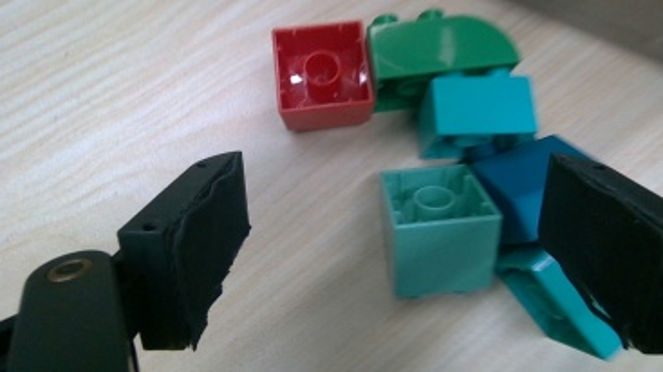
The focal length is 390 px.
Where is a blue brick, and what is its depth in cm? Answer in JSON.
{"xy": [519, 186], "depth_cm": 11.9}
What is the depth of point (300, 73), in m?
0.14
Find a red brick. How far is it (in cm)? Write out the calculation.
Position in the image: (324, 76)
Opposite edges: (319, 26), (329, 127)
Apparent span = √((329 - 319)² + (127 - 26)²) = 101 px
True span ≈ 3.5 cm
Distance = focal length · true span / apparent span = 390 · 3.5 / 101 = 13.5 cm
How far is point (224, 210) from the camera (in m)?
0.09
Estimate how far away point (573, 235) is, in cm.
8.2
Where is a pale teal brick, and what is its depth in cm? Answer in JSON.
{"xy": [439, 228], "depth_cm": 11.4}
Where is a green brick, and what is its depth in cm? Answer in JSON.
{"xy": [441, 51], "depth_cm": 12.6}
